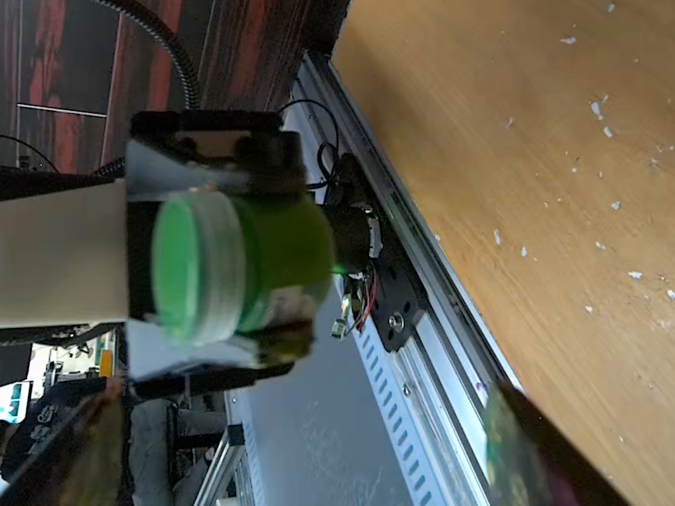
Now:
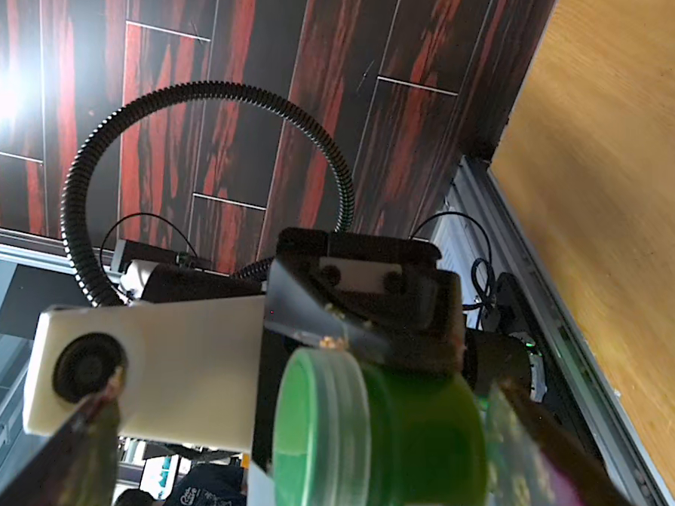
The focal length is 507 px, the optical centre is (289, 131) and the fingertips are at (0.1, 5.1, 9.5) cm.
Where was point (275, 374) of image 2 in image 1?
[145, 235]
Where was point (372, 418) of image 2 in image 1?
[242, 230]
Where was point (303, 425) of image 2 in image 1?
[183, 252]
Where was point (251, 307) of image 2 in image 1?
[111, 190]
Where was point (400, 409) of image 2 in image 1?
[263, 222]
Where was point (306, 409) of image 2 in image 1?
[185, 238]
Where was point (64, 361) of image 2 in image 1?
out of view
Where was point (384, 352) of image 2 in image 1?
[246, 183]
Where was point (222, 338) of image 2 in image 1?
[85, 222]
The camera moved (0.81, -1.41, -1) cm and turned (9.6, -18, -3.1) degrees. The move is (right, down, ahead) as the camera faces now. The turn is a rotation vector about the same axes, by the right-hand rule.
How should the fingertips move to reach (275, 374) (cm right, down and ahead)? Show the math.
In image 1: (145, 235)
Lens distortion: small, but non-square pixels can throw off triangulation
Depth by eye ≈ 16.8 cm
Right of the camera ≈ -0.5 cm
Down from the camera ≈ 7.5 cm
From the fingertips = (right, down, depth) - fingertips = (-0.5, 7.5, 16.8) - (0.1, 5.1, 9.5) = (-0.6, 2.4, 7.3) cm
Would the fingertips close on that exact spot? no
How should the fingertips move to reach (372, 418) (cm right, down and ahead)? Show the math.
In image 1: (242, 230)
Lens distortion: small, but non-square pixels can throw off triangulation
Depth by eye ≈ 9.8 cm
Right of the camera ≈ 1.6 cm
Down from the camera ≈ 5.2 cm
From the fingertips = (right, down, depth) - fingertips = (1.6, 5.2, 9.8) - (0.1, 5.1, 9.5) = (1.5, 0.1, 0.3) cm
Would the fingertips close on that exact spot? yes
